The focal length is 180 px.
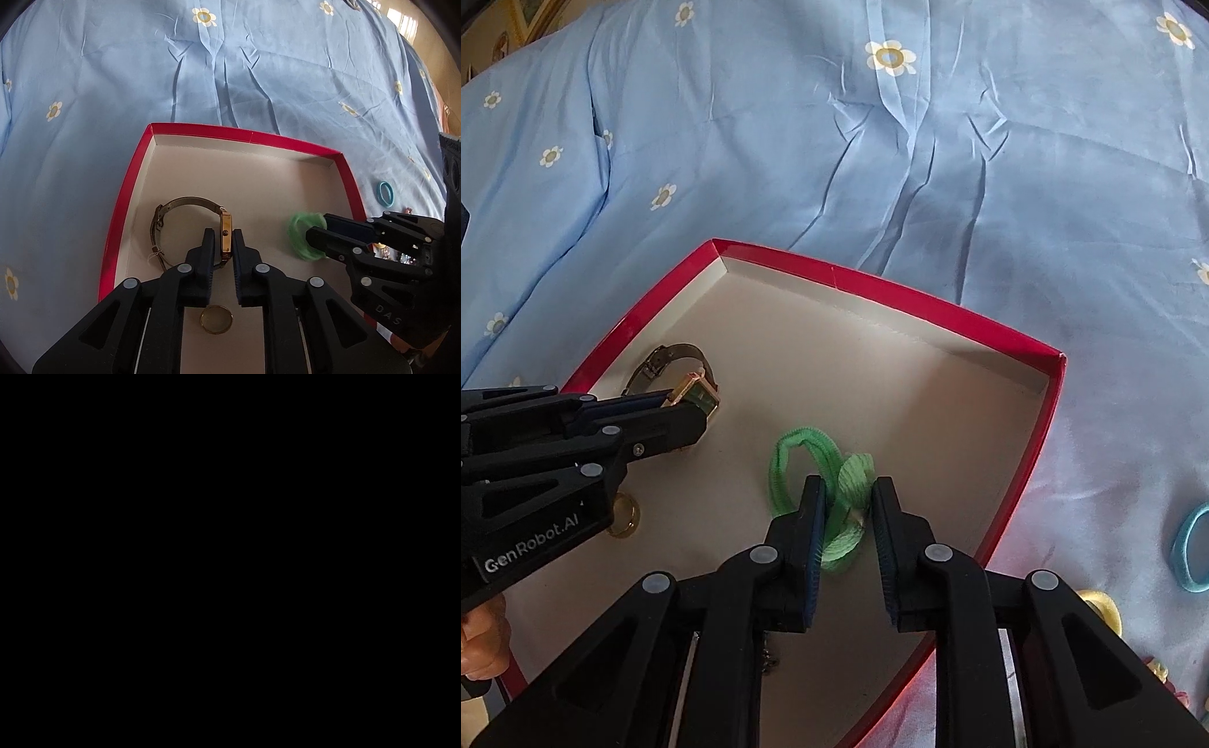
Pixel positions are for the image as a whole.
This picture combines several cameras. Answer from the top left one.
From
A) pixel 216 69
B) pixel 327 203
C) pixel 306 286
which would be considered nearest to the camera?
pixel 306 286

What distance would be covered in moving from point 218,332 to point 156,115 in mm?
255

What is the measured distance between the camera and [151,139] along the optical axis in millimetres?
152

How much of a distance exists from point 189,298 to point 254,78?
0.315m

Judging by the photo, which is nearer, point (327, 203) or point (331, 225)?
point (331, 225)

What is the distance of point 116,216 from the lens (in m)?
0.103

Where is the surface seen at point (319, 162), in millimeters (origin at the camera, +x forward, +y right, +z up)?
(180, 110, 31)

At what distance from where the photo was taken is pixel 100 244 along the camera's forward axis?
124 millimetres

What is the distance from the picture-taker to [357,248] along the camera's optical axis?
89 millimetres

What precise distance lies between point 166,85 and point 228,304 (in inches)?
11.52

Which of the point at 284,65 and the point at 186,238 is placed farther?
the point at 284,65

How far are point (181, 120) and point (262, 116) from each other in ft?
0.355

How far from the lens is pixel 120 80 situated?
0.222 metres

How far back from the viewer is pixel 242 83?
0.252 metres

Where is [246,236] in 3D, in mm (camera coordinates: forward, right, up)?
(136, 19, -37)

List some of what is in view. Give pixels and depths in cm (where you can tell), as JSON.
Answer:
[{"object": "wristwatch", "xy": [226, 234], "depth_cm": 11.1}, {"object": "red box", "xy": [131, 184], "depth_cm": 12.3}, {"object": "mesh band", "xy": [162, 222]}, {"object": "gold ring", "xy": [216, 319]}]

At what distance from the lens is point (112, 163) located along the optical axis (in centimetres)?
16.8

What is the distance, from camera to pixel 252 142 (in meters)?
0.166
